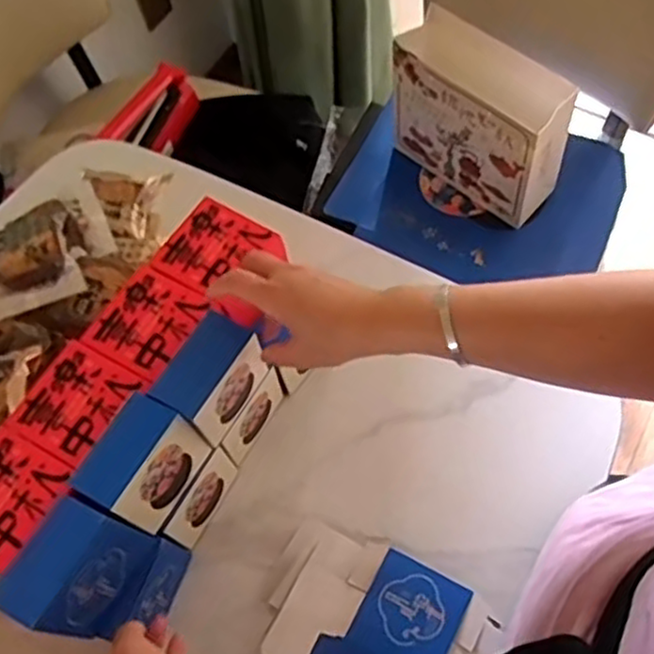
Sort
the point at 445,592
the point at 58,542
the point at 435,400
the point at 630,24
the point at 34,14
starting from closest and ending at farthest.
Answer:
the point at 58,542 → the point at 445,592 → the point at 435,400 → the point at 630,24 → the point at 34,14

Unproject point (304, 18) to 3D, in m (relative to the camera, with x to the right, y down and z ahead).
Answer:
(-0.041, -0.639, 1.500)

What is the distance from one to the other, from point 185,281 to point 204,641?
324 millimetres

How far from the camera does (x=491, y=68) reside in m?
1.003

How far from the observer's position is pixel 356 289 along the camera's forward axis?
1.744 ft

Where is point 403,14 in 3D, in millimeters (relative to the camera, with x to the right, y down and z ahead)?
(166, -661, 1513)

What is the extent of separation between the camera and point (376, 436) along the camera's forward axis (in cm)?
73.8

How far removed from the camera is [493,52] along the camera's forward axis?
3.262 ft

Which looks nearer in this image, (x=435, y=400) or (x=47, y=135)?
(x=435, y=400)

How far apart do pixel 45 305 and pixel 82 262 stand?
2.25 inches

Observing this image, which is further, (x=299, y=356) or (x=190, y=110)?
(x=190, y=110)

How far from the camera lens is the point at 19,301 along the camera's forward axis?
2.463ft

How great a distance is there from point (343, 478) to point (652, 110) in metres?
0.833

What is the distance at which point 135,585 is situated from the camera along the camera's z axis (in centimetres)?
60.3

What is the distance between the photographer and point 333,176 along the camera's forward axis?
1.205m

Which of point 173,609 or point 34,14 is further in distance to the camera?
point 34,14

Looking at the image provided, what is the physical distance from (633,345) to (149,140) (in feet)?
3.421

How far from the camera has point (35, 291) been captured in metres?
0.751

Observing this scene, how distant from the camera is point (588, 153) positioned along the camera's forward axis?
3.673ft

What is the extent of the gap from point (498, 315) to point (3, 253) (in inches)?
21.13

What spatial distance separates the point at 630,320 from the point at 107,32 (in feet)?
4.916

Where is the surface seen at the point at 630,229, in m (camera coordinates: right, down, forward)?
(0.695, -0.224, 1.581)

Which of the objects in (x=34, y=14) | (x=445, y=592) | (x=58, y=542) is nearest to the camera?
(x=58, y=542)
